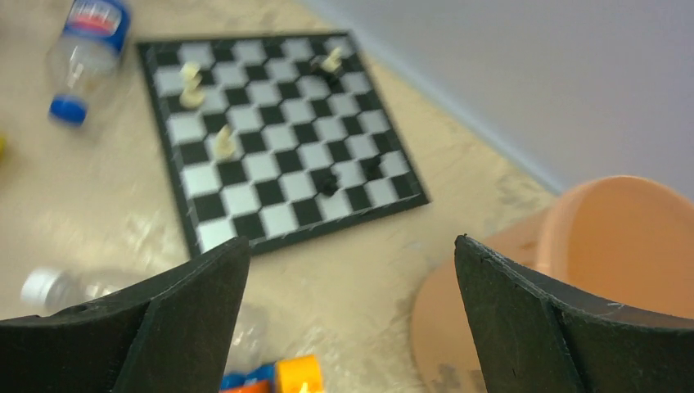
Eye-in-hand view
Query: How far ahead of the fingertips, in the direction they point, is the bottle near [85, 52], in cm? Reply in plain English.
Result: The approach depth from the fingertips to the bottle near [85, 52] is about 30.7 cm.
Query: Left or right: which way must the jaws travel to line up with the bottle near [85, 52]? Reply in plain English.
Result: Measured against the claw, the bottle near [85, 52] lies left.
